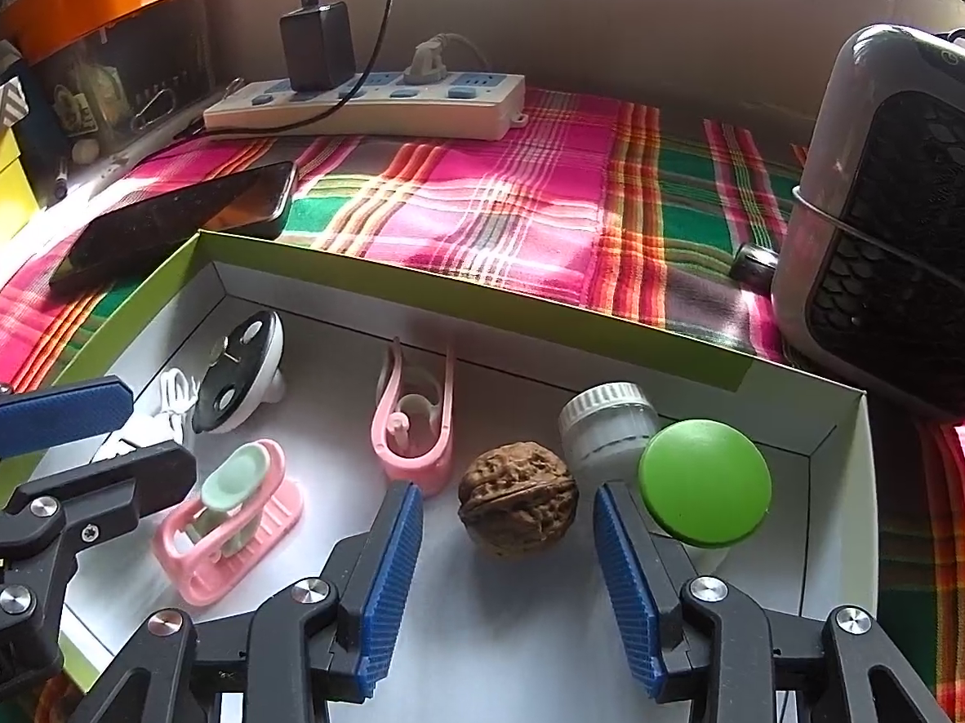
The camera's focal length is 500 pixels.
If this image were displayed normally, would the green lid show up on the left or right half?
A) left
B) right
B) right
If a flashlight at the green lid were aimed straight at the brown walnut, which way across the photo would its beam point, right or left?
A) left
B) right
A) left
